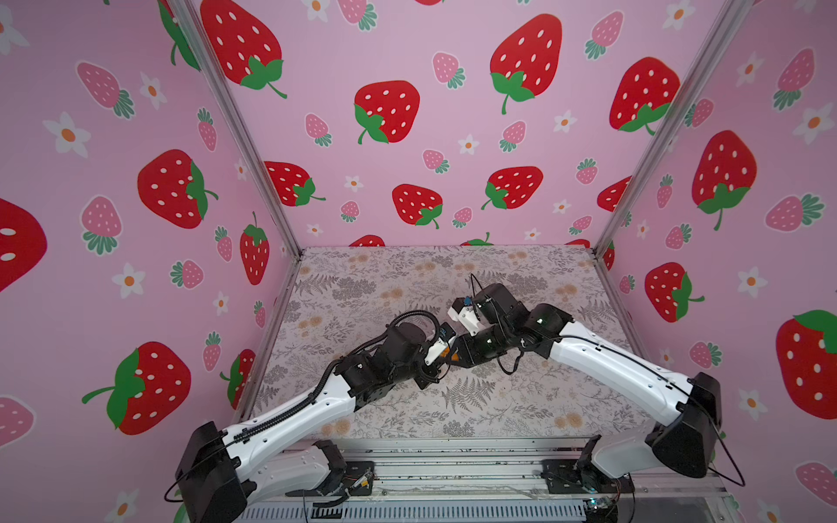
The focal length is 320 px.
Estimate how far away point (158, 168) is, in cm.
64.8
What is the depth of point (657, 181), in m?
0.963
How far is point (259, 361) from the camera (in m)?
0.998
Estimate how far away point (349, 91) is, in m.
0.844
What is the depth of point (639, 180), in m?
1.010
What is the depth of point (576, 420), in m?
0.840
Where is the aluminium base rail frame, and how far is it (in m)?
(498, 482), 0.755 m
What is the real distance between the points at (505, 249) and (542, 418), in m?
0.637
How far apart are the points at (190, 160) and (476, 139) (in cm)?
73.3
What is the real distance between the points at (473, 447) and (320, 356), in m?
0.509
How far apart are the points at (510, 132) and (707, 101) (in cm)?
47.7
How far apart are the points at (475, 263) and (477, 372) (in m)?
0.434
